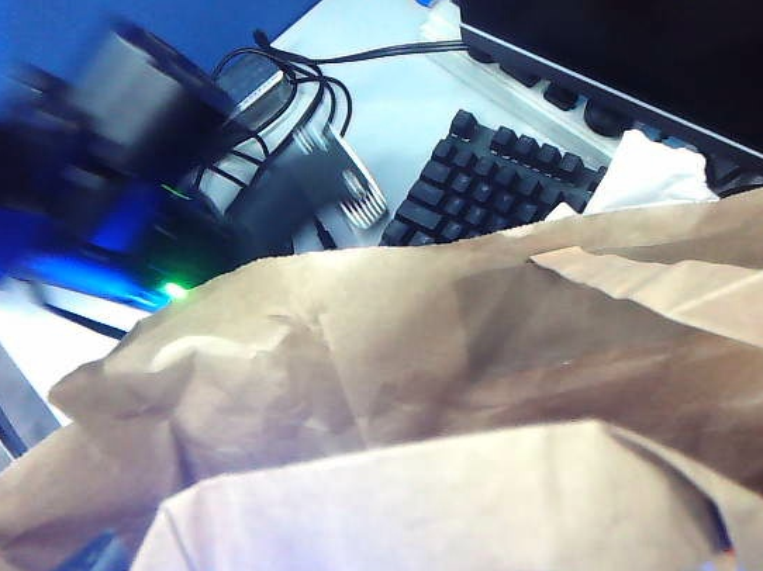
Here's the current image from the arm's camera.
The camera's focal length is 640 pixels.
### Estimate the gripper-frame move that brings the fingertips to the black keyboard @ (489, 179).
45 millimeters right, then 109 millimeters down, then 417 millimeters forward.

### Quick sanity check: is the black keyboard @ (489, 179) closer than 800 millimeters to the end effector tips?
Yes.

